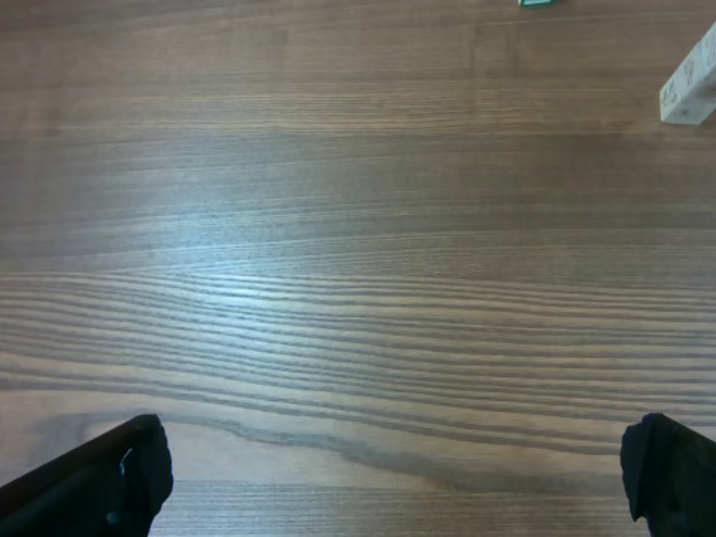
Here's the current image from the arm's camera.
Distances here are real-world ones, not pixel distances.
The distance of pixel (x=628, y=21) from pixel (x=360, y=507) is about 438 mm.
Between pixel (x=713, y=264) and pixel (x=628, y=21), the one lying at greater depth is pixel (x=628, y=21).
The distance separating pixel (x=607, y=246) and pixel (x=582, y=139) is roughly 89 mm.
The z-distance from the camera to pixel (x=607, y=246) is 346 mm.
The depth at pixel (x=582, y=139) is 367 mm.
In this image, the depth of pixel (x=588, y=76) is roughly 377 mm.
